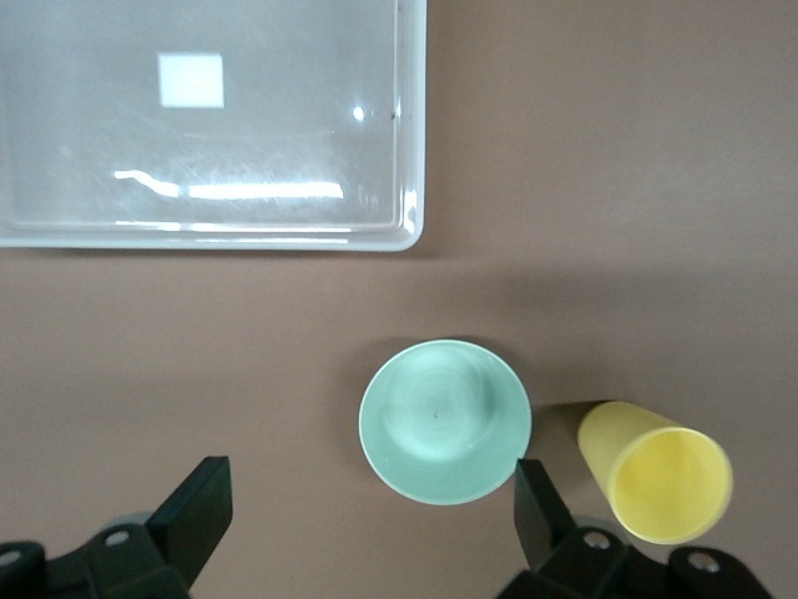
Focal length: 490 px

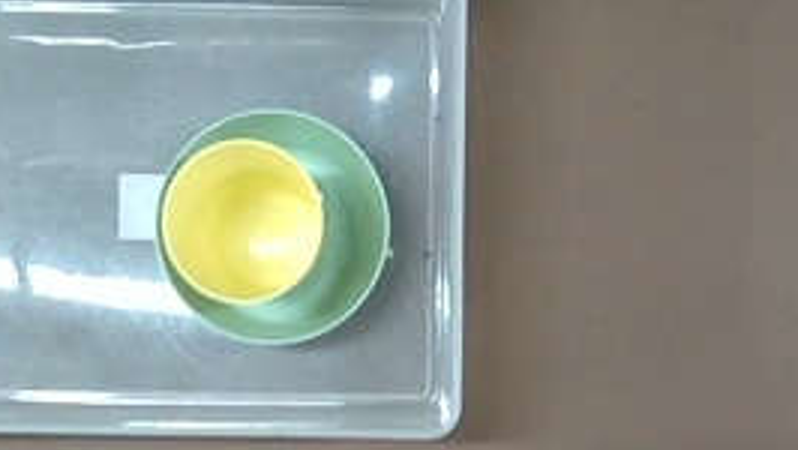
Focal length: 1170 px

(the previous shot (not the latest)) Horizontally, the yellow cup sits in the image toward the right.
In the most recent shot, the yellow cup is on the left.
